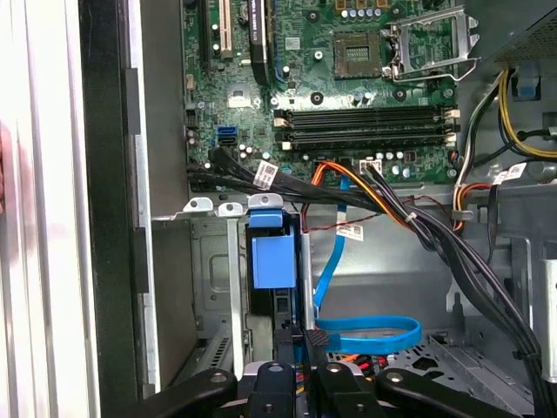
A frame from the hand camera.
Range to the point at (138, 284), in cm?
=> Approx. 16.5 centimetres
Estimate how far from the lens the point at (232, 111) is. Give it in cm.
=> Approx. 31.5 centimetres
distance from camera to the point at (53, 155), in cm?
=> Approx. 34.0 centimetres
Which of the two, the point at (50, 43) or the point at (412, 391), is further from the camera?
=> The point at (50, 43)
